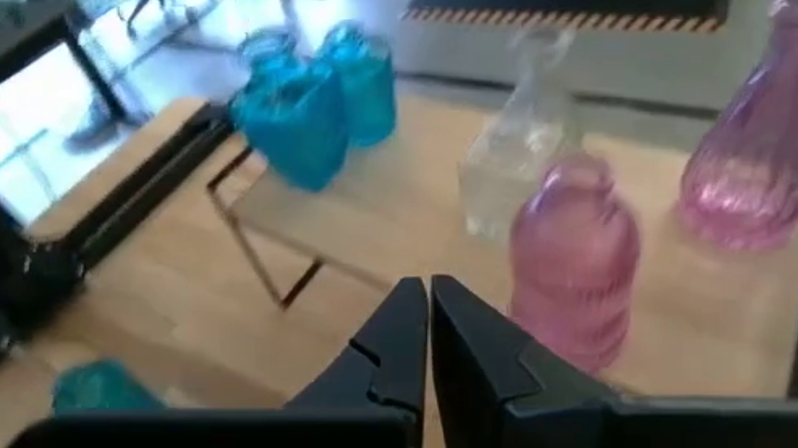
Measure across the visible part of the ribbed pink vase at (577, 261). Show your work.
Actual span ≈ 5.8 cm
Edges: (511, 251), (634, 270)
Span in pixels = √((634 - 511)² + (270 - 251)²) = 124 px
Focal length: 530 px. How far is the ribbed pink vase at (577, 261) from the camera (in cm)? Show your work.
Depth = focal length · actual span / span in pixels = 530 · 5.8 / 124 = 24.8 cm
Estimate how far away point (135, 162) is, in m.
0.795
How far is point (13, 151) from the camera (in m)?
2.653
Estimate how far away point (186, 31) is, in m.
3.221
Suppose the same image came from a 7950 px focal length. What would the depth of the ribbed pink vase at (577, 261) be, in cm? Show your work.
Depth = focal length · actual span / span in pixels = 7950 · 5.8 / 124 = 371.9 cm
